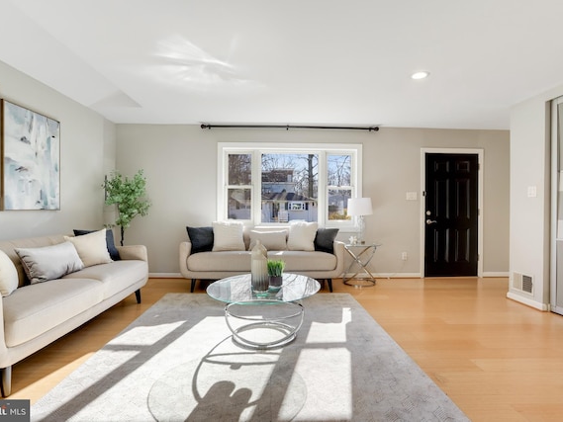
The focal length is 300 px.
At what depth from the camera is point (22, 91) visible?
9.89ft

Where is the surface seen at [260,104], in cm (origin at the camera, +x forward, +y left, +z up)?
(395, 27, 140)

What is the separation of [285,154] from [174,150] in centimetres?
182

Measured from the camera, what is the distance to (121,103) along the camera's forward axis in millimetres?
4064

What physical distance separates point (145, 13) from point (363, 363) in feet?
9.70

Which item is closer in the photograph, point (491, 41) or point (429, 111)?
point (491, 41)

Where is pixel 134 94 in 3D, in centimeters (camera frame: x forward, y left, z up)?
(362, 178, 141)

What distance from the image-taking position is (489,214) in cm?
514

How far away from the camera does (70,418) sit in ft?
5.20

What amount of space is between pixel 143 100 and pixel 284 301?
123 inches

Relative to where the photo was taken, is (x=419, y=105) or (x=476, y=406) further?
(x=419, y=105)

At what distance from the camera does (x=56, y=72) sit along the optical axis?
3.21 metres

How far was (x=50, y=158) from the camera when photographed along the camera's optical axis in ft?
11.2

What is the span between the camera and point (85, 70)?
3.36 metres

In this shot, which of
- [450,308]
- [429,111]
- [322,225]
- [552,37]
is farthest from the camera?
[322,225]

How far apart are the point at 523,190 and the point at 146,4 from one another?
4.43m

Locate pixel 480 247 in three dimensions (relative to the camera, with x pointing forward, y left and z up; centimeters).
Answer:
(512, -334, -62)

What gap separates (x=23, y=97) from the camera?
3035mm

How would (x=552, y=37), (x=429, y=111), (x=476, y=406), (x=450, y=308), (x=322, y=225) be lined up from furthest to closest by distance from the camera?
(x=322, y=225), (x=429, y=111), (x=450, y=308), (x=552, y=37), (x=476, y=406)

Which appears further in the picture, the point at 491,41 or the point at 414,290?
the point at 414,290

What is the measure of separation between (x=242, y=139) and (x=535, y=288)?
440 centimetres

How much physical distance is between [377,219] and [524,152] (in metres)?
2.10

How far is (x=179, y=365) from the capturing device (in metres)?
2.16
